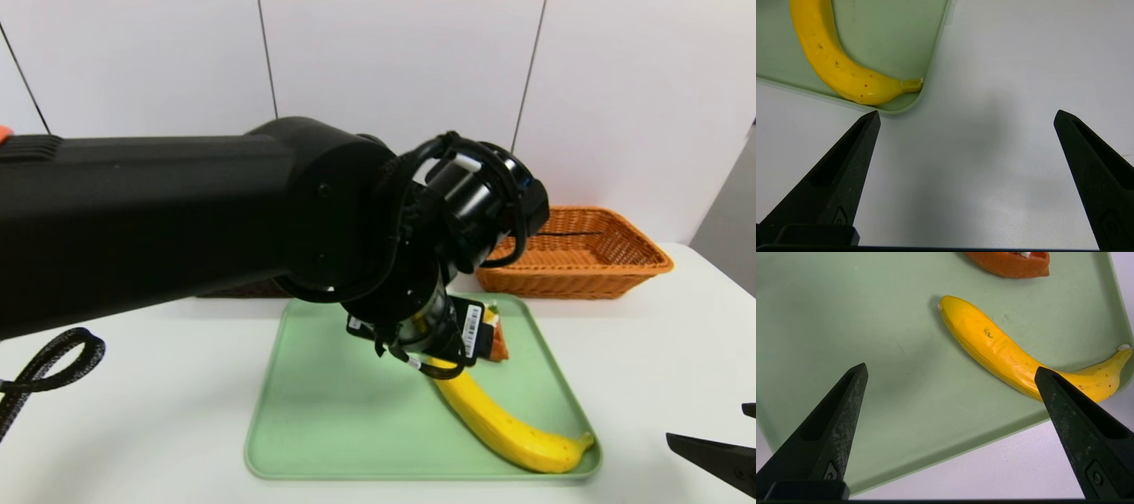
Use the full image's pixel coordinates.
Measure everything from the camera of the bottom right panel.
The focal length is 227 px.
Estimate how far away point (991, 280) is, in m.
0.222
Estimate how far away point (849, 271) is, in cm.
21.7
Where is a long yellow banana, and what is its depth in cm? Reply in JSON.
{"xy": [1000, 350], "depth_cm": 19.4}
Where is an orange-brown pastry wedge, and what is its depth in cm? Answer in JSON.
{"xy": [1011, 264], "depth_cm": 19.3}
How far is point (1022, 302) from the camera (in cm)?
22.6
